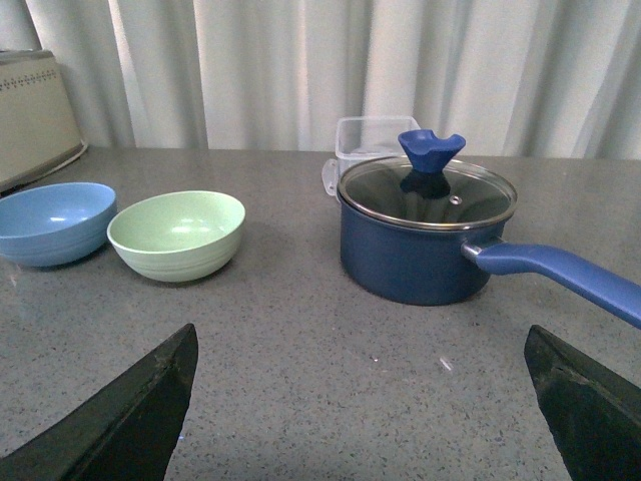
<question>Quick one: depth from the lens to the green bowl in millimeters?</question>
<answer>458</answer>
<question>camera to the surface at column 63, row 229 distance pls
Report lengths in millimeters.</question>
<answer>391</answer>
